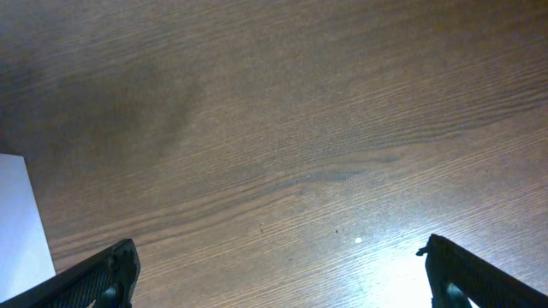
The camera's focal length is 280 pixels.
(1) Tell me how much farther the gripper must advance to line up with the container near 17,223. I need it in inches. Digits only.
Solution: 4.1
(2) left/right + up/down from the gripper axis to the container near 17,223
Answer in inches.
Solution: left by 8.0, down by 2.8
